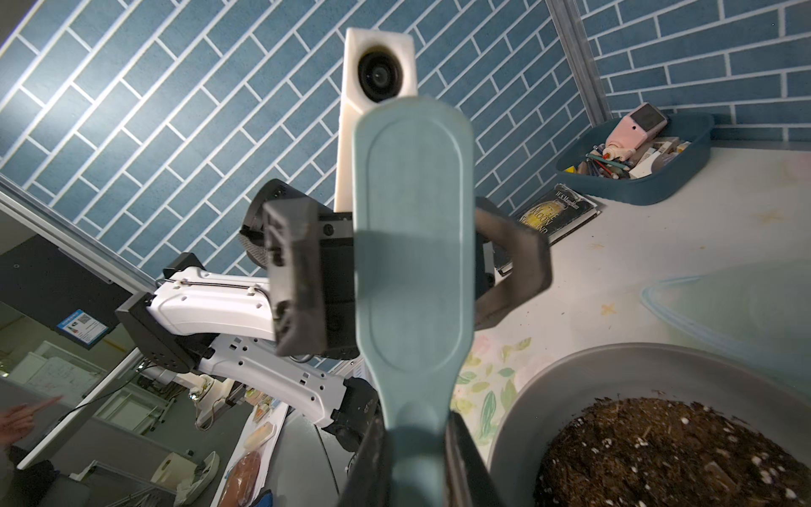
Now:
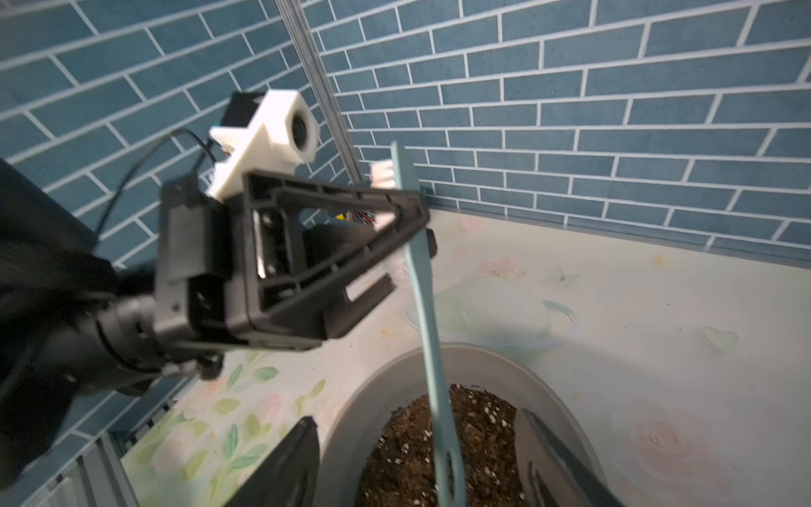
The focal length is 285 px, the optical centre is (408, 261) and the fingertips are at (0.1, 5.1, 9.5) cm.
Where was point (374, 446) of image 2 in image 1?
[569, 422]
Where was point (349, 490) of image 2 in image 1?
[535, 451]
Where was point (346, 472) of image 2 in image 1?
[533, 433]
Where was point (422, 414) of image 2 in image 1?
[637, 417]
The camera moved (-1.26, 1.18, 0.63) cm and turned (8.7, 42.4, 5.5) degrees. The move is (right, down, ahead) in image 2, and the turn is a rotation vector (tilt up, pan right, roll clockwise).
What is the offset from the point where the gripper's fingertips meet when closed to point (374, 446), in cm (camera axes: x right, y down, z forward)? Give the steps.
In image 1: (569, 422)
Lens distortion: small, but non-square pixels can throw off triangulation
Estimated depth ≈ 27.6 cm
Right of the camera ≈ -3.3 cm
Down from the camera ≈ 16.6 cm
Offset = (right, down, depth) - fingertips = (-3.3, 16.6, 27.6) - (0.1, 5.1, 9.5) = (-3.4, 11.5, 18.1) cm
Between the fingers? no
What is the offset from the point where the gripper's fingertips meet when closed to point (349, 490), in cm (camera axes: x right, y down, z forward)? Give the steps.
In image 1: (535, 451)
Lens distortion: small
Corrected for the turn = (535, 451) rotated by (-8.7, -42.4, -5.5) degrees = (336, 502)
Disparity in x = 336 - 349 = -13 px
Pixels from centre = 336 - 408 = -72 px
Depth = (focal length · move right - pixels from centre · move ahead) / disparity = (285 · (-1.26) - (-72) · 0.63) / (-13) = (-359.1 - (-45.36)) / (-13) = -313.74 / (-13) = 24.1 cm
Right of the camera ≈ -5.0 cm
Down from the camera ≈ 18.0 cm
Offset = (right, down, depth) - fingertips = (-5.0, 18.0, 24.1) - (0.1, 5.1, 9.5) = (-5.1, 12.9, 14.6) cm
Between the fingers? no
